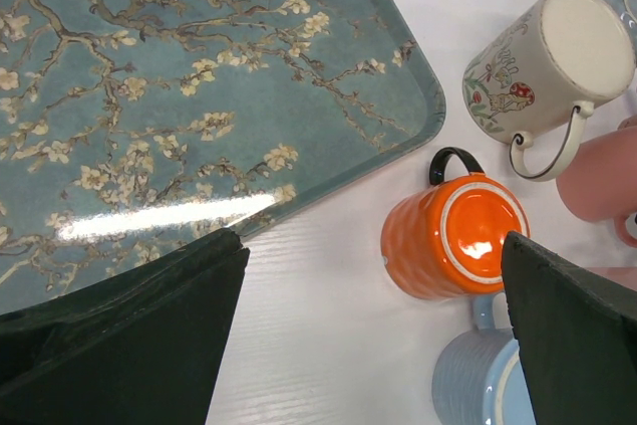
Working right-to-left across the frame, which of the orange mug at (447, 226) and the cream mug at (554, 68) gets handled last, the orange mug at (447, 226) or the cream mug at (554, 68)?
the orange mug
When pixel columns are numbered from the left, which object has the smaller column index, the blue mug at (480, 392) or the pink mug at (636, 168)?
the blue mug
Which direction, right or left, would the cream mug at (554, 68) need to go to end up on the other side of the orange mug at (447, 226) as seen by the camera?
left
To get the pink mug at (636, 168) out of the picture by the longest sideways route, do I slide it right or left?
left
